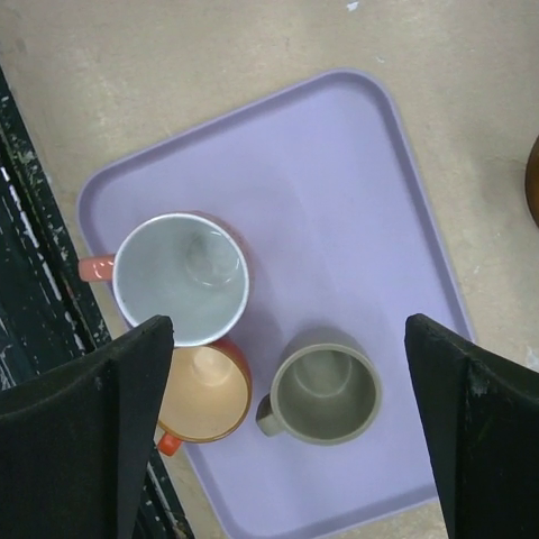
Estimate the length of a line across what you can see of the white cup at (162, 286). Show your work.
True span ≈ 7.1 cm
Edges: (128, 323), (223, 223)
Apparent span = √((223 − 128)² + (323 − 223)²) = 138 px
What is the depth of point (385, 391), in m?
0.32
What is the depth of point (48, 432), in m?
0.07
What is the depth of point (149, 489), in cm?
33.9
